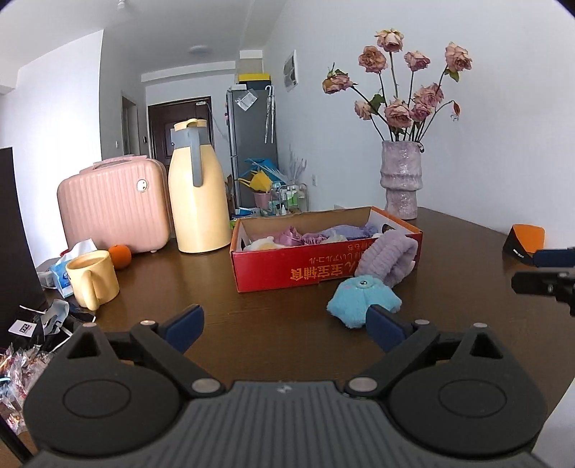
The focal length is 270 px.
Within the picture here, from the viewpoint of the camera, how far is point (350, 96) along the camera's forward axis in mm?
1313

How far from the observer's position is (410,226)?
1.478 feet

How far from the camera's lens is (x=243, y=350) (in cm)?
28.5

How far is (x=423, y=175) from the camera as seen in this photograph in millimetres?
892

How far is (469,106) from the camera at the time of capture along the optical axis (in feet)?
1.943

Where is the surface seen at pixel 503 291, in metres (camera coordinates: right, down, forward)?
(0.354, 0.083, 0.325)

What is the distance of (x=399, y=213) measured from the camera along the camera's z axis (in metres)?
0.751

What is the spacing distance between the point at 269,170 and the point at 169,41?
2311mm

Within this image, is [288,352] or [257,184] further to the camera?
[257,184]

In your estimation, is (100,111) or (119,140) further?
(119,140)

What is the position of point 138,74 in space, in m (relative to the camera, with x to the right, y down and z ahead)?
(-2.398, -2.691, 3.254)

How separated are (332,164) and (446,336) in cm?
172.4

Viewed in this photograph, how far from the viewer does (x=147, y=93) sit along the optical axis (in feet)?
12.391

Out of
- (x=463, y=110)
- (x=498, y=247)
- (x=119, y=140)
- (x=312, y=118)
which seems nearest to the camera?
(x=498, y=247)

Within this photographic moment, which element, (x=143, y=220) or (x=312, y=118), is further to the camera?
(x=312, y=118)

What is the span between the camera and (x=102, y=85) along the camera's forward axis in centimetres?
199.3

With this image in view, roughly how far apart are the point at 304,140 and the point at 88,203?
1.913 meters

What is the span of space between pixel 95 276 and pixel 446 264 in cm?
62.8

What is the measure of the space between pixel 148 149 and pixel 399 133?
450.8 centimetres

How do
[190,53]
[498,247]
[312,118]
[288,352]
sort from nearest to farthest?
[288,352], [498,247], [312,118], [190,53]

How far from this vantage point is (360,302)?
1.017ft

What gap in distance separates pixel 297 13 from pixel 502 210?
222.0 centimetres

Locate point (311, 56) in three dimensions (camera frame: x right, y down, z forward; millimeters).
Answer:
(185, -1368, 1656)
